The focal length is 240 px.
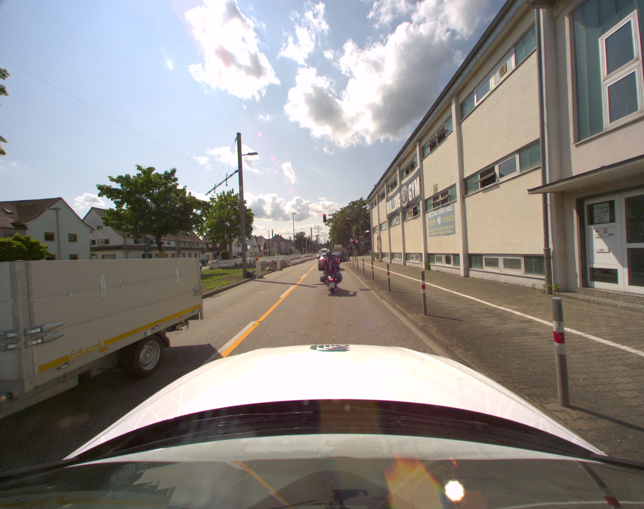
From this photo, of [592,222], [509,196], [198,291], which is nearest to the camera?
[198,291]

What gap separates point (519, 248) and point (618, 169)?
3555mm

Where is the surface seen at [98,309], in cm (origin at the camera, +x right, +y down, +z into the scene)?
(-235, 57, 248)

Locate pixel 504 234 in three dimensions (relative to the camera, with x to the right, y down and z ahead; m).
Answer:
(6.09, -0.62, 8.23)

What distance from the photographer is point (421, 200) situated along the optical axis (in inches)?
584

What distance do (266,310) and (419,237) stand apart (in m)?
12.4

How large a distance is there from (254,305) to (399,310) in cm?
432

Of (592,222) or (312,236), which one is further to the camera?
(312,236)

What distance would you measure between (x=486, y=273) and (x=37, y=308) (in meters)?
11.3

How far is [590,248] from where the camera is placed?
18.7 feet

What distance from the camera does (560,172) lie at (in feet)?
20.3

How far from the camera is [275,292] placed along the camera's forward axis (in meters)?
9.88

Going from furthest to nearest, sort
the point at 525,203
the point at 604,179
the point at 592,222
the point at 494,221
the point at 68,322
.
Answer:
the point at 494,221 > the point at 525,203 > the point at 592,222 > the point at 604,179 > the point at 68,322

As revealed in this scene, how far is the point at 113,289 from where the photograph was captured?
2.65m

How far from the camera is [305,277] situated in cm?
1483

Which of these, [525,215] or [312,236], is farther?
[312,236]

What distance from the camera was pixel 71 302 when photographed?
7.88ft

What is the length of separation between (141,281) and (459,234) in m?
11.4

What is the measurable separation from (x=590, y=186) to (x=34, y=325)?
9750 mm

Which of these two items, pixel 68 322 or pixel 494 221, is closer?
pixel 68 322

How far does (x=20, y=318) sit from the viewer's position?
2437 mm

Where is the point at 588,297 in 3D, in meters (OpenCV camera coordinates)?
(5.86, 0.98, 5.39)

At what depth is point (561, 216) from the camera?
6195 mm
